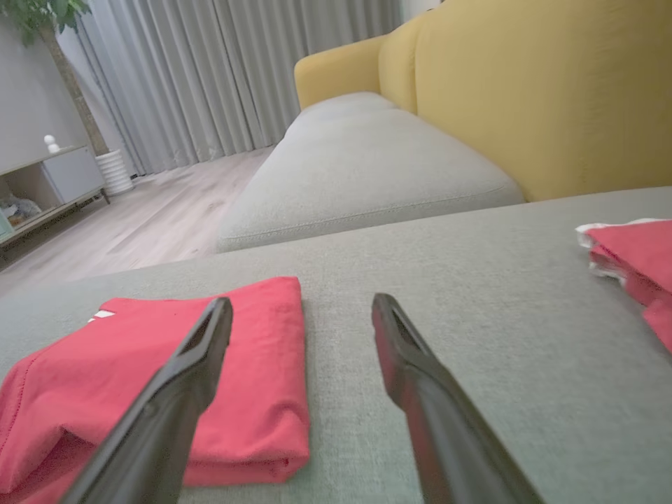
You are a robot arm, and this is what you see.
Of point (569,456) and point (512,221), which has the smaller depth? -> Point (569,456).
From where this photo was taken, how far away is point (509,297) (centimeters)? -> About 25.4 cm.
I'm trying to figure out if point (346,99) or point (470,275) is closer to the camera. Which? -> Point (470,275).
Please tell me the depth of point (27,19) as seen from the camera. Answer in centimeters. -> About 239.8 cm.
